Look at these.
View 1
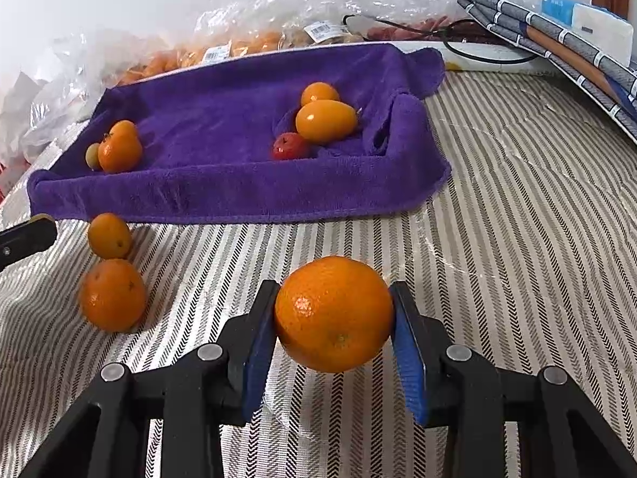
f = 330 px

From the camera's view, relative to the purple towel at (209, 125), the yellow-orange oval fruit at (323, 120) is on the right.
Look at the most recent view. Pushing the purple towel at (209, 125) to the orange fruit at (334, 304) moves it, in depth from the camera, closer
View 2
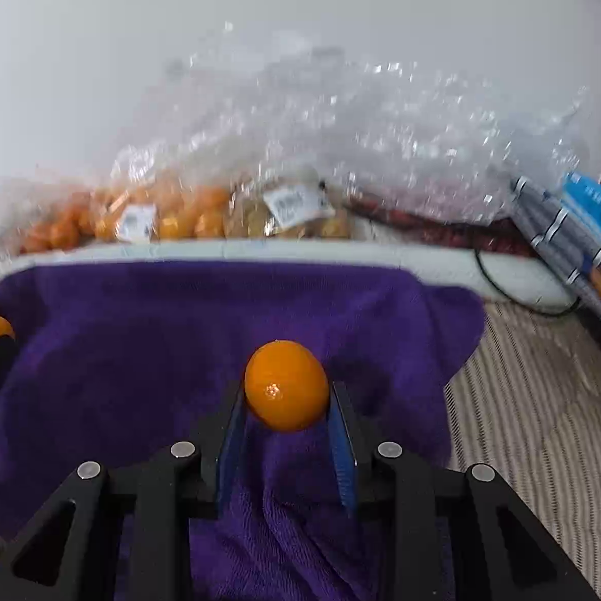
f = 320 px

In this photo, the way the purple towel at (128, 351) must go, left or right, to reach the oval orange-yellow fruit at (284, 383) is right.
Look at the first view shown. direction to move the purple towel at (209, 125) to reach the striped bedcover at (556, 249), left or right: right
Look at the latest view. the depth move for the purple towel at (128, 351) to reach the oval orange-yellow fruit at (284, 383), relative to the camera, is closer
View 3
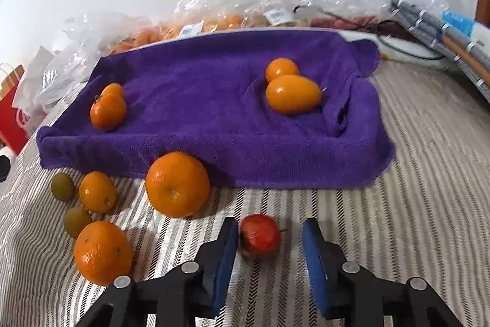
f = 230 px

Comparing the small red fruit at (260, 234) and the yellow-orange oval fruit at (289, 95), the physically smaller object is the small red fruit.
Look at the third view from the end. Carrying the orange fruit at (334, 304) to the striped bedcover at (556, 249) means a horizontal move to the right in the frame.
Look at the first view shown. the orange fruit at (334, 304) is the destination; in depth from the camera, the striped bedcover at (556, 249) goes closer
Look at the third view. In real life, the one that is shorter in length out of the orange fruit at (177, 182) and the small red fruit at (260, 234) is the small red fruit.
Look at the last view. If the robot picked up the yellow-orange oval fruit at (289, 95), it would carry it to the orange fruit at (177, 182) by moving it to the left in the frame.
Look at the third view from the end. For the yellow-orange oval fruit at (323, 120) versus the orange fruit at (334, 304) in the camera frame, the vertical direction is up.
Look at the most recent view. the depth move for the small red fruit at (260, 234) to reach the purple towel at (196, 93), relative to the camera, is farther
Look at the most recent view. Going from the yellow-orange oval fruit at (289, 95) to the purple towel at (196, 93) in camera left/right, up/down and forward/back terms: 0.091 meters to the left, 0.023 meters up and 0.059 meters forward.
